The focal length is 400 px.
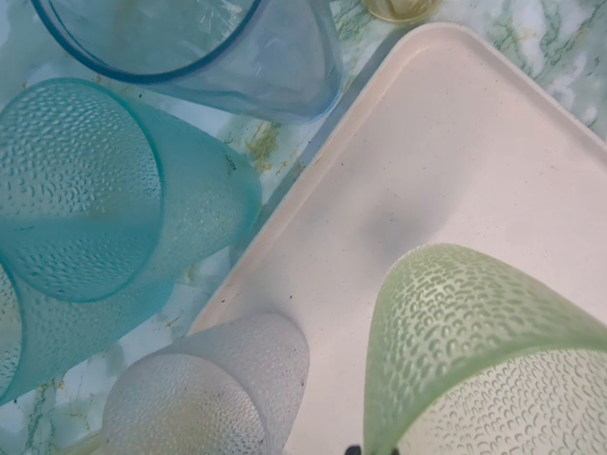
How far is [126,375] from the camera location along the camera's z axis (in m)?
0.182

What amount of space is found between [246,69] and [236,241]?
0.155m

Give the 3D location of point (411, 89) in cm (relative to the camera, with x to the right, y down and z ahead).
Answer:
(6.5, -7.7, 23.1)

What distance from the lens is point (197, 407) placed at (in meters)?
0.172

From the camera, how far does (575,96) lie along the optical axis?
0.680 feet

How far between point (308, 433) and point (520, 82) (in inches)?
9.48

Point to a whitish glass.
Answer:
(207, 420)

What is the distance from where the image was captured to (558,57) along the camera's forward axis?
0.209m

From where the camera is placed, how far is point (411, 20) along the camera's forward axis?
22.9 cm

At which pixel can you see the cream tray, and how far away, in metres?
(544, 168), 0.211 metres

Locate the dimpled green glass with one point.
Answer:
[513,401]

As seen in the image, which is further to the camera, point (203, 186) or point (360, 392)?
point (360, 392)

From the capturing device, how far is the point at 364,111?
239 mm

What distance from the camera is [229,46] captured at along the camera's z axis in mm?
117

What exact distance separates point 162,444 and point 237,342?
0.048m

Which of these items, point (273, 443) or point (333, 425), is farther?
point (333, 425)

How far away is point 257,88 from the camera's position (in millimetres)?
153

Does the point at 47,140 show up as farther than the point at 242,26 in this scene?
Yes

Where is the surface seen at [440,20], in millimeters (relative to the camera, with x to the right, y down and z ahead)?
(82, -114, 228)

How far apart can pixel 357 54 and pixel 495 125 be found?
0.092m
